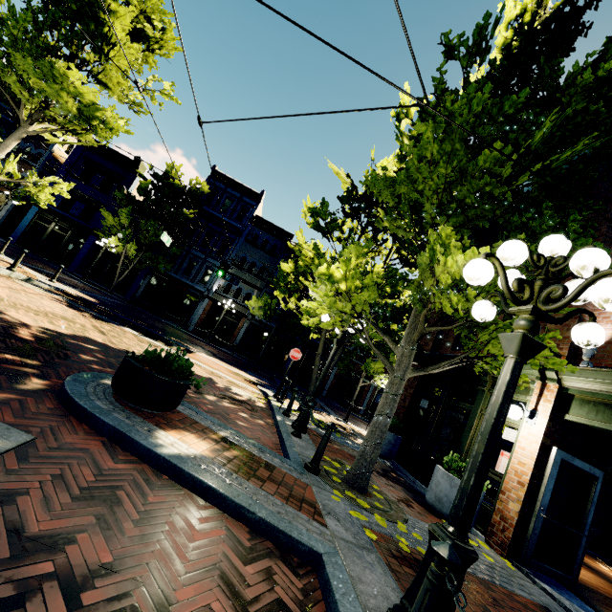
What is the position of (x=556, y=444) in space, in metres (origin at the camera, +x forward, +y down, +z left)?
(6.12, 2.76, -5.00)

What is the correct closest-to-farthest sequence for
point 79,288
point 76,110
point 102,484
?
point 102,484 < point 76,110 < point 79,288

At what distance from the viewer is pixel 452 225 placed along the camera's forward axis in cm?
534

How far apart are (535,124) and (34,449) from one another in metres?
7.92

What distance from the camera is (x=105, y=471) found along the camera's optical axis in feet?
9.34

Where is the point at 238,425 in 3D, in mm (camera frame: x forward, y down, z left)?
(6395, 2488, 1409)

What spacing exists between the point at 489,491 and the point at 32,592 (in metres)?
14.1

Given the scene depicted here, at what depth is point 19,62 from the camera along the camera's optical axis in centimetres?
806

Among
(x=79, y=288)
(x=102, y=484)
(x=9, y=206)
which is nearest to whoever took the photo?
(x=102, y=484)

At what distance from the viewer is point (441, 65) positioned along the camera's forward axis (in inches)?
205

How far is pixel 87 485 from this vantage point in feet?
8.41

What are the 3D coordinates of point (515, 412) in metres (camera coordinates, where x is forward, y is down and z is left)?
(6.27, 2.19, -4.30)

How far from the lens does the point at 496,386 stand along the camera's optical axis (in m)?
2.69

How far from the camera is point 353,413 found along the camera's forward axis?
2372cm

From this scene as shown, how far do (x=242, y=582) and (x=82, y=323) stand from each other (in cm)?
878

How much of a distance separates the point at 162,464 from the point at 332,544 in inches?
78.8

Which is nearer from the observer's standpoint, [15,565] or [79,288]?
[15,565]

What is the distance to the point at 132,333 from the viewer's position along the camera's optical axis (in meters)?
11.2

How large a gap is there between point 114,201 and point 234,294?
13017mm

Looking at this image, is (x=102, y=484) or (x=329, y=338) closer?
(x=102, y=484)

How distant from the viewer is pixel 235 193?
28906mm

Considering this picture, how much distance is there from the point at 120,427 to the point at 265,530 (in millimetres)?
1938

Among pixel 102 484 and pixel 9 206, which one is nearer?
pixel 102 484
